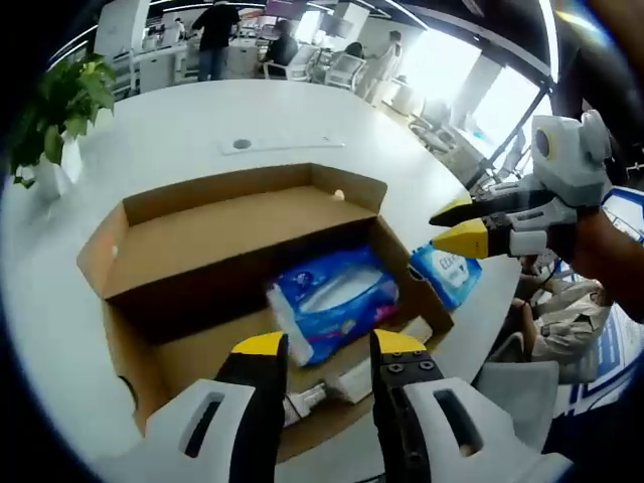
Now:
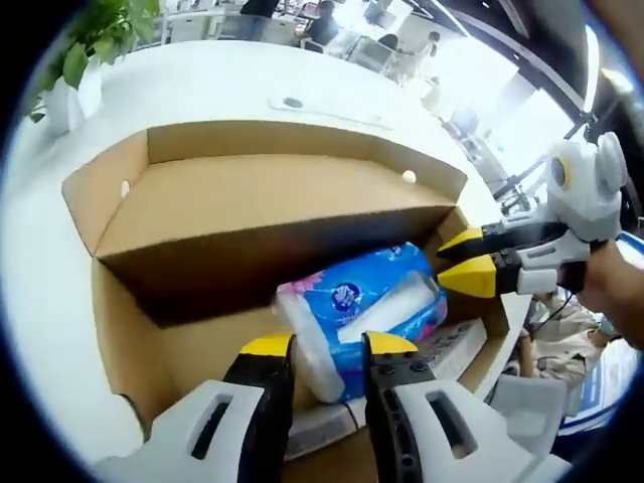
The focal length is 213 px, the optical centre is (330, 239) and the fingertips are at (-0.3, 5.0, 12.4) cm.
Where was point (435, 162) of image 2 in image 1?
[360, 178]
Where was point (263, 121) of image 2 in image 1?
[214, 175]
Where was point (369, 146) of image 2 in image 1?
[306, 174]
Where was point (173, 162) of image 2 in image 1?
[148, 221]
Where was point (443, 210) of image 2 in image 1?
[369, 220]
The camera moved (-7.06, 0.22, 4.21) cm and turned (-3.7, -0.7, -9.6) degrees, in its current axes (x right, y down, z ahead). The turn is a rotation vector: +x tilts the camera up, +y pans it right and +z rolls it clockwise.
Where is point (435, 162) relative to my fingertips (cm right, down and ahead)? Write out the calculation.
In image 1: (360, 178)
Lens distortion: too large to triangulate
Depth ≈ 21.9 cm
Right of the camera ≈ 12.5 cm
Down from the camera ≈ -9.2 cm
Offset = (right, down, depth) − fingertips = (12.5, -9.2, 21.9) − (-0.3, 5.0, 12.4) = (12.8, -14.2, 9.5) cm
Would the fingertips close on that exact spot? no
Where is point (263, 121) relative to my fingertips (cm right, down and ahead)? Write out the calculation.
In image 1: (214, 175)
Lens distortion: too large to triangulate
Depth ≈ 19.5 cm
Right of the camera ≈ -7.2 cm
Down from the camera ≈ -12.7 cm
Offset = (right, down, depth) − fingertips = (-7.2, -12.7, 19.5) − (-0.3, 5.0, 12.4) = (-6.9, -17.7, 7.1) cm
Would the fingertips close on that exact spot? no
